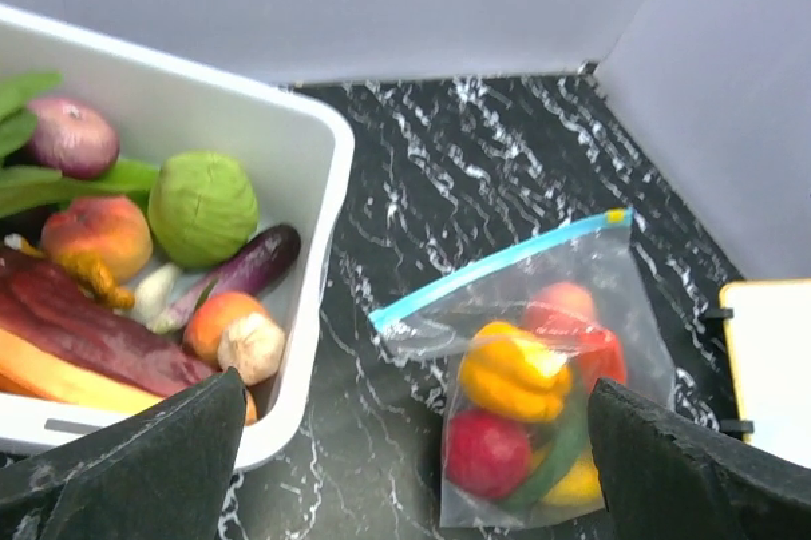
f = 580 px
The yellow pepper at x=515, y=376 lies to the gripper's right.
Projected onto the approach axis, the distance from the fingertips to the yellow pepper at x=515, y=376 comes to 16.6cm.
